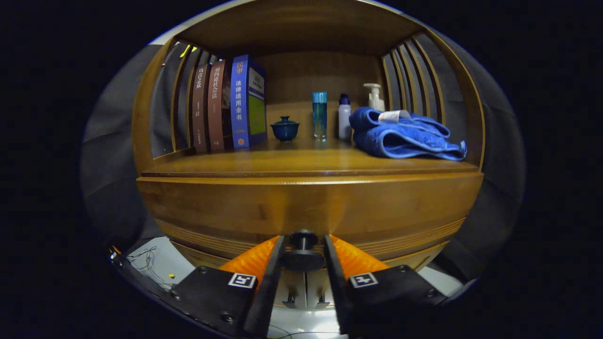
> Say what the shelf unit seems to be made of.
Wood
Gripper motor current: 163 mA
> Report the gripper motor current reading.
163 mA
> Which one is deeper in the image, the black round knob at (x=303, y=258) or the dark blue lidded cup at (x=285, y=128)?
dark blue lidded cup
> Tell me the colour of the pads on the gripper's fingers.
The gripper's finger pads are orange.
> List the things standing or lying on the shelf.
Books, a lidded cup, bottles, a towel
